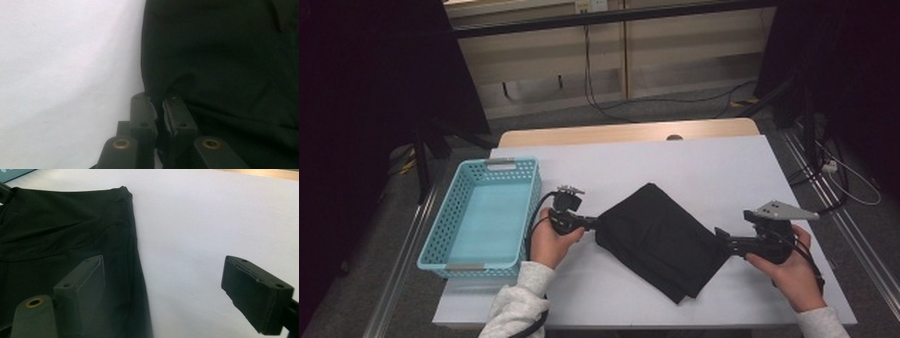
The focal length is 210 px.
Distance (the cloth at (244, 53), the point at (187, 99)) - 9 centimetres.
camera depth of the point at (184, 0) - 18 centimetres.
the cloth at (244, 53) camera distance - 19 centimetres.
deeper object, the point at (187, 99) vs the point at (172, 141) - The point at (187, 99).
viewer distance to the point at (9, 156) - 10 centimetres.
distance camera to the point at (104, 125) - 12 centimetres.
